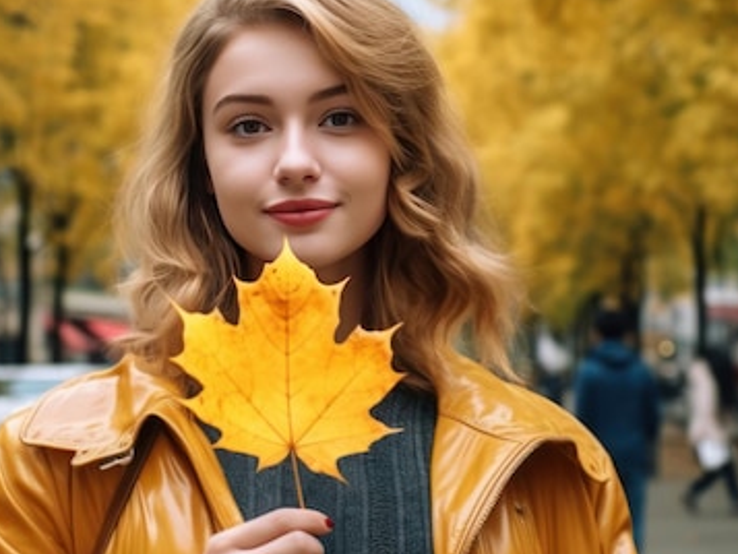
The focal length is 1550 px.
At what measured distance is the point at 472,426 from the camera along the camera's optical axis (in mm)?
2041

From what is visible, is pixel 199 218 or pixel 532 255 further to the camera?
pixel 532 255

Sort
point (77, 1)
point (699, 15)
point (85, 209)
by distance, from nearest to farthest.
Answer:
1. point (699, 15)
2. point (77, 1)
3. point (85, 209)

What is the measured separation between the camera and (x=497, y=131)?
3063 centimetres

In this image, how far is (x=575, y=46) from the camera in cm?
1929

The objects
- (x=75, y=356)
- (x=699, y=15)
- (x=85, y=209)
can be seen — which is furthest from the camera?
(x=75, y=356)

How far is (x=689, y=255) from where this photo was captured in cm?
3677

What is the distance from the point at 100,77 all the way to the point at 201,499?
28.8m

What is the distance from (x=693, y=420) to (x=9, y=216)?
104 feet

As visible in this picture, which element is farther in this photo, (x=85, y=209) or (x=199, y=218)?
(x=85, y=209)

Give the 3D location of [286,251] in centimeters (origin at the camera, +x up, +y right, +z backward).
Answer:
(3, -9, -172)

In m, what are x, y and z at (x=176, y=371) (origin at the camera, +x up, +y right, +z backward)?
(-0.12, -0.25, -2.02)

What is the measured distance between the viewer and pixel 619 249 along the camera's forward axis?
107 ft

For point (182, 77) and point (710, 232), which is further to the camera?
point (710, 232)

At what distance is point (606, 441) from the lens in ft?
34.4

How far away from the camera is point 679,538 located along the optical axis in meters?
15.2

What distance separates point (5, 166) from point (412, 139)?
2746cm

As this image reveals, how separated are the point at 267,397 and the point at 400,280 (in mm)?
528

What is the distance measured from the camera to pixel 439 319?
7.22 ft

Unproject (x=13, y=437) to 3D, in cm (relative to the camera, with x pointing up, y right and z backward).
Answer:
(-20, -45, -193)

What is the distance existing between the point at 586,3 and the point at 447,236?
13972mm

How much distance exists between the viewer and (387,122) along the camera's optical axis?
6.71 feet

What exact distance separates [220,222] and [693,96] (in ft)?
55.7
